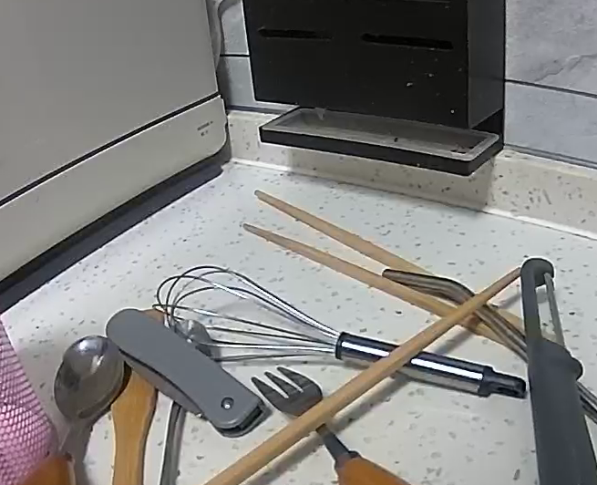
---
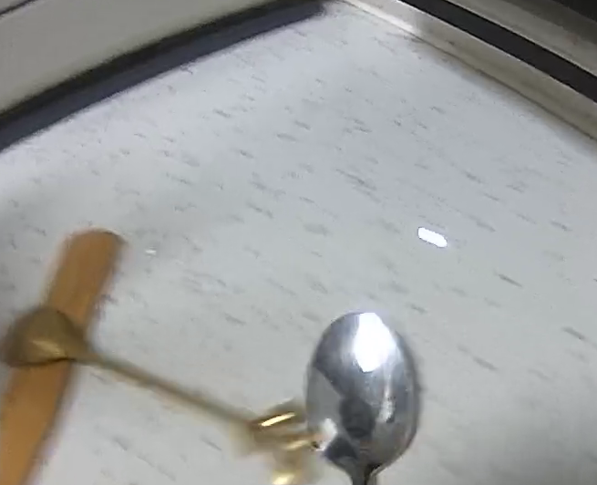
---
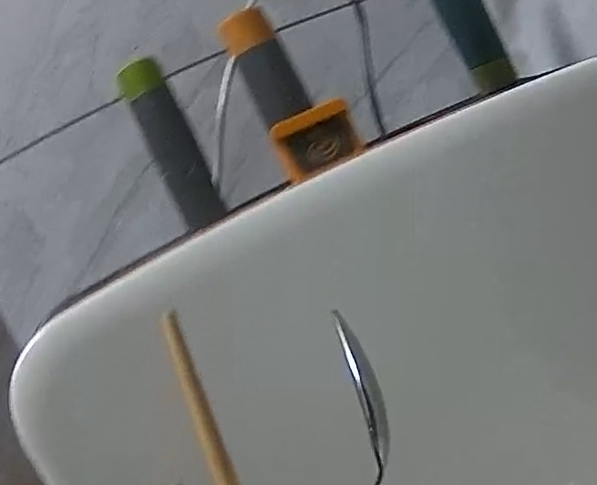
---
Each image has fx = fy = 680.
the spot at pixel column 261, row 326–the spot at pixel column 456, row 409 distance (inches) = 3.8
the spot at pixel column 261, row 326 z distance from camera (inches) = 10.8
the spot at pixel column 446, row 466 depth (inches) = 11.3
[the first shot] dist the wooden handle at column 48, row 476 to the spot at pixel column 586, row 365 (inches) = 9.4
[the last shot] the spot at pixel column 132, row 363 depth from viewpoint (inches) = 10.2
